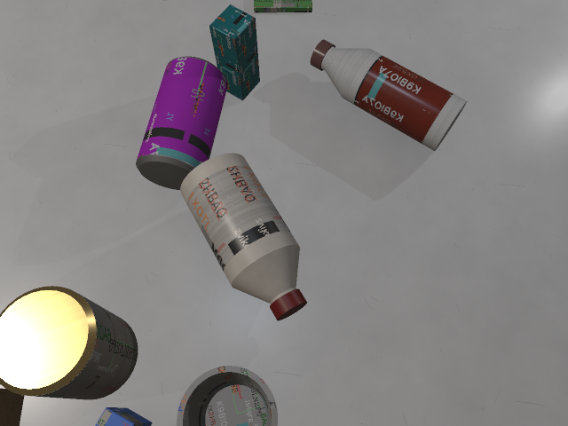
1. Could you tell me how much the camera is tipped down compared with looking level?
67 degrees
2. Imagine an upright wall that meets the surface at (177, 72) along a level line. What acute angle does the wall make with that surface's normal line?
17 degrees
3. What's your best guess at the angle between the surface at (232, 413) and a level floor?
0 degrees
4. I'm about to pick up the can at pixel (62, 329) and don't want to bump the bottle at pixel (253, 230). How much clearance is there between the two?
4 inches
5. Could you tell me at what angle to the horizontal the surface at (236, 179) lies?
22 degrees
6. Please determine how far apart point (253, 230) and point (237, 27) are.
8 inches
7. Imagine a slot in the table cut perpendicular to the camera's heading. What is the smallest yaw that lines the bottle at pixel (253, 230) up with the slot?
60 degrees
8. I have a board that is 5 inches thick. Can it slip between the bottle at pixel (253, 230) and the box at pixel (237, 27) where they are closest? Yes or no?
no
